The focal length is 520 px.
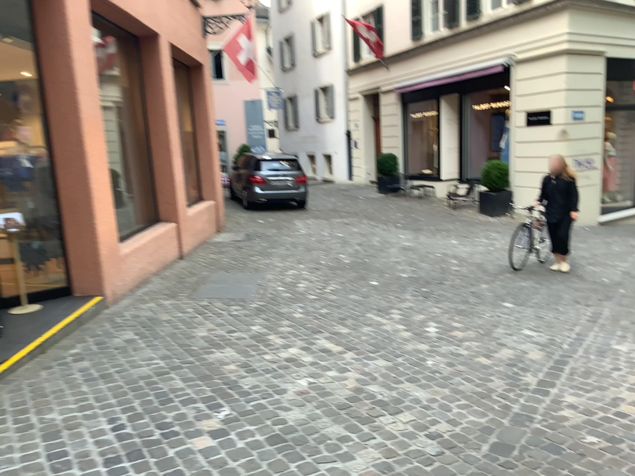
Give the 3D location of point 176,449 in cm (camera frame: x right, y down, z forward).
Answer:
(-64, 99, 247)

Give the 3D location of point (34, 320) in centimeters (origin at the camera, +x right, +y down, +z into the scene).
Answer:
(-221, 65, 418)

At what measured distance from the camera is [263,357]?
3.72 meters

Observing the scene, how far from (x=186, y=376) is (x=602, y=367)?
9.32ft

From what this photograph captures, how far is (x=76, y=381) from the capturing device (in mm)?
3213

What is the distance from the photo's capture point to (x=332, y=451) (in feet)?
8.15

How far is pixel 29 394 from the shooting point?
3.01 m

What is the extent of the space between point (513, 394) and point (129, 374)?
7.89ft

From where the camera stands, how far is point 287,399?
304 centimetres

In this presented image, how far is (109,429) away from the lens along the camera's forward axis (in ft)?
8.69

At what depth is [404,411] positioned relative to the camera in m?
2.94

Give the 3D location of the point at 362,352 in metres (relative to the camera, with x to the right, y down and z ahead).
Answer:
(0.37, 0.84, 3.88)

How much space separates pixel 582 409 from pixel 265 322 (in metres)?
2.51

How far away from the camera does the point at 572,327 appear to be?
15.1 ft

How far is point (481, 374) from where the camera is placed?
3520mm
